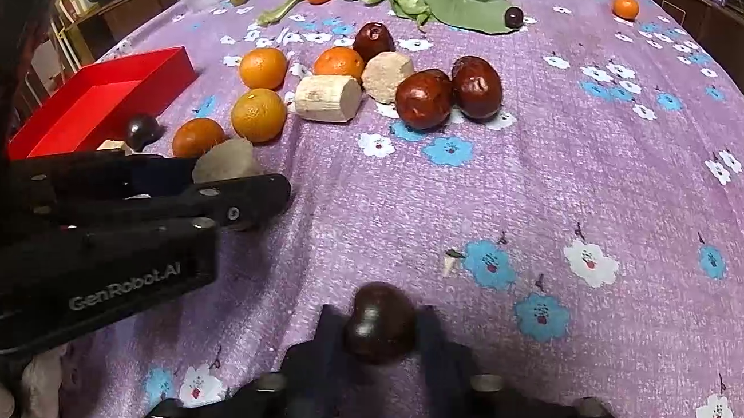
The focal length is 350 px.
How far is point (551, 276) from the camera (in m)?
0.133
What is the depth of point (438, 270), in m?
0.141
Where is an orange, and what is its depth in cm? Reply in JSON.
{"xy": [259, 112], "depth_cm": 18.3}
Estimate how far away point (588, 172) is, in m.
0.163
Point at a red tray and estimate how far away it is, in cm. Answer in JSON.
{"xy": [91, 109], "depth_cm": 28.4}
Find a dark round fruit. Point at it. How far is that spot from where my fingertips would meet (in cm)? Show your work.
Where the fingertips would meet: pixel (376, 321), depth ≈ 12.9 cm
Dark round fruit: pixel (380, 331), depth ≈ 10.9 cm
Ahead = object depth − fingertip depth = 10.9 − 12.9 = -2.0 cm
Right of the fingertips ≈ 0.1 cm
Down from the fingertips ≈ -0.2 cm
Distance = √(ahead² + right² + down²) = √((-2.0)² + 0.1² + (-0.2)²) = 2.0 cm
